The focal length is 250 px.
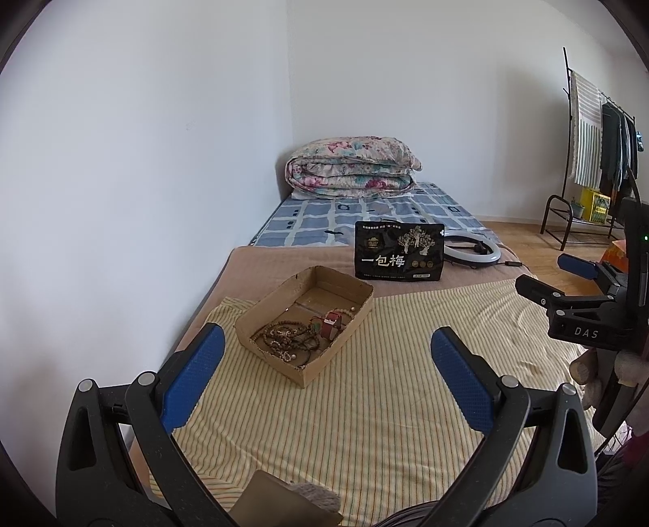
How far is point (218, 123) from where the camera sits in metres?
0.635

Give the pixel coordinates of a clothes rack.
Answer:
[566, 143]

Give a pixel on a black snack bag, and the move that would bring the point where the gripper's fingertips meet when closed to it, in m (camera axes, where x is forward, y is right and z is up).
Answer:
(400,251), offset (0.492, 0.192, 0.044)

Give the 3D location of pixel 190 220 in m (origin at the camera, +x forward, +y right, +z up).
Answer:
(0.553, -0.334, 0.086)

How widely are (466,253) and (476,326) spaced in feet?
0.894

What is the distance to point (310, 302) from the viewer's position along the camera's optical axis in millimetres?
566

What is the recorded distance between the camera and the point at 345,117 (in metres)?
1.571

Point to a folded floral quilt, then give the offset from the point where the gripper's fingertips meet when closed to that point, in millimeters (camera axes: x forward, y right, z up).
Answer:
[351,168], offset (1159, 141, 502)

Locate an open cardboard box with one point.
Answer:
[345, 286]

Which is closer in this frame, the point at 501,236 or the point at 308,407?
the point at 308,407

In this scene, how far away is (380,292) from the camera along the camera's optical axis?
1.978 ft

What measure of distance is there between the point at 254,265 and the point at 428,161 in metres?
1.545

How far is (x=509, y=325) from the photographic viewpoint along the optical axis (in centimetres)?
44.1

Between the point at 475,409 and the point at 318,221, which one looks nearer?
the point at 475,409

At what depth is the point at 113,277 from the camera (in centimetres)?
30.7

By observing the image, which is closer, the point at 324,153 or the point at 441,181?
the point at 324,153

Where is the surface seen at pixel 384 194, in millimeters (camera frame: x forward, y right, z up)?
(1340, 331, 340)

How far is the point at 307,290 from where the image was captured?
0.602 m

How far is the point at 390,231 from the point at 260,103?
853mm

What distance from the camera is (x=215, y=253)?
68.7 cm

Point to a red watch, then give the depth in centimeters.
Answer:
[333,323], 43.8 centimeters

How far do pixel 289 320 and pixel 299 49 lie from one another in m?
1.800
